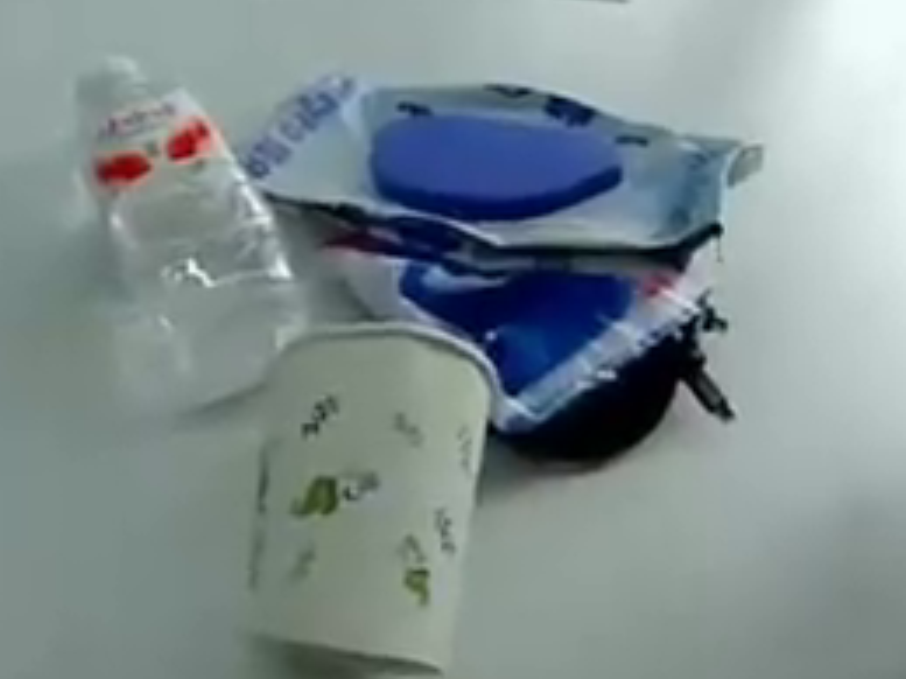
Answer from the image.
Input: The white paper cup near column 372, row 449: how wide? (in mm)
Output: ~56 mm.
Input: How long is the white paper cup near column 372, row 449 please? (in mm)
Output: ~83 mm.
